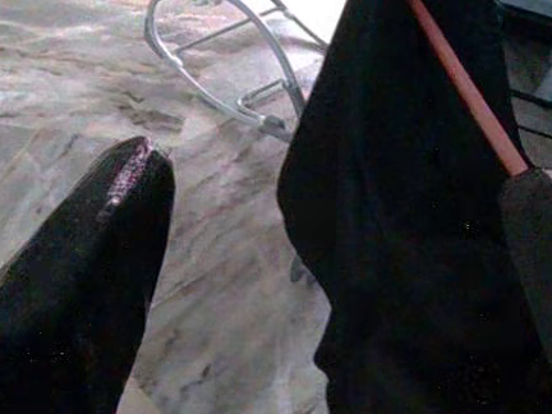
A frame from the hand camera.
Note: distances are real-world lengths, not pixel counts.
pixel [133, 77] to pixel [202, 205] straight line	0.453 meters
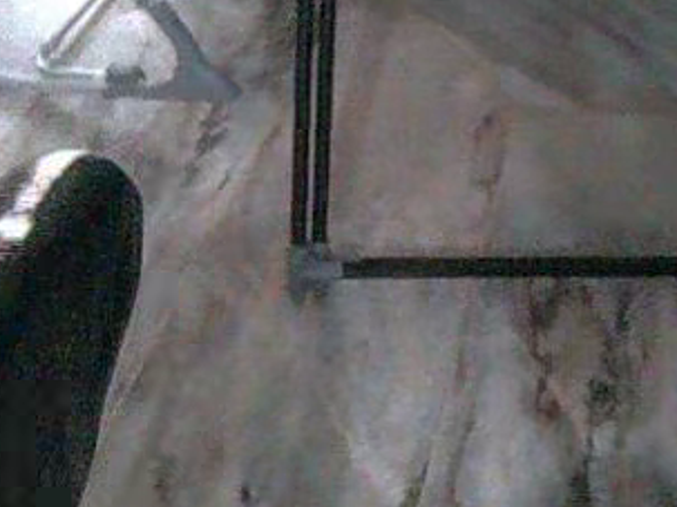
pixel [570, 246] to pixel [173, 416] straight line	0.482 meters
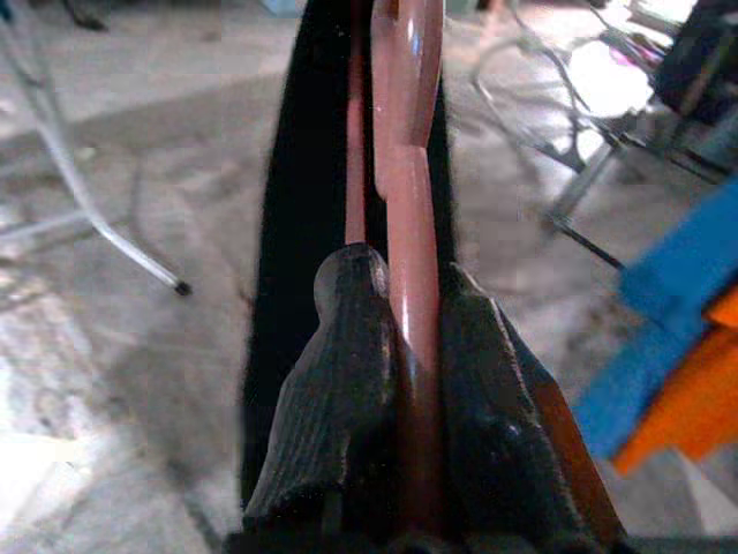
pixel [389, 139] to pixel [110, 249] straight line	1.099 meters
